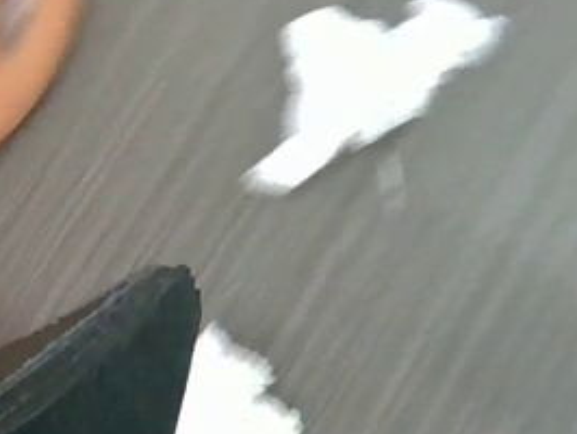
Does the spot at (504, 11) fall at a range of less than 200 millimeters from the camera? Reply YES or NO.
NO

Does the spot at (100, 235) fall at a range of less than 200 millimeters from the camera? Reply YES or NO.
NO

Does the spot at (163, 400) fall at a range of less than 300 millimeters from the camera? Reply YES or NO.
YES

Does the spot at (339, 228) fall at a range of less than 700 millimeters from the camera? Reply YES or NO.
YES

